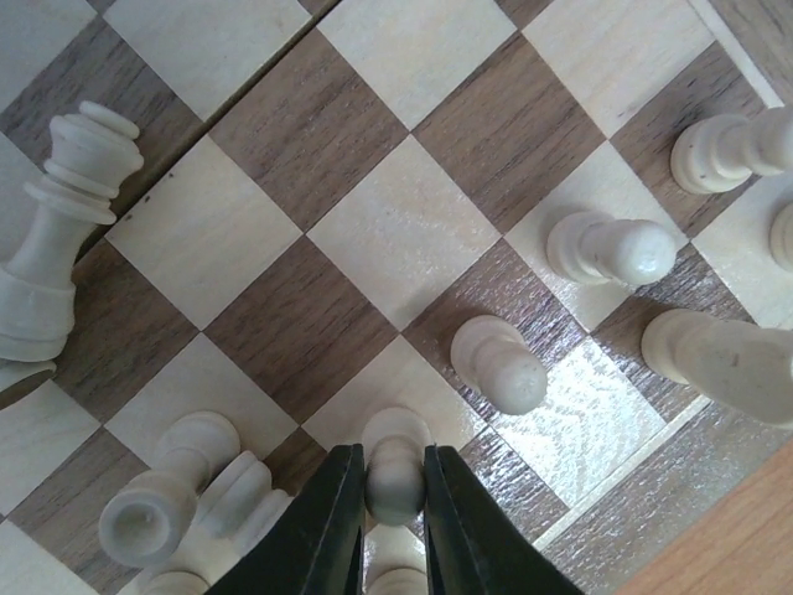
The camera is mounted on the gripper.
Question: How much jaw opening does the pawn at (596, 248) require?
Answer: 0.5 inches

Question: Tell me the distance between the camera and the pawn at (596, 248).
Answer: 3.5 inches

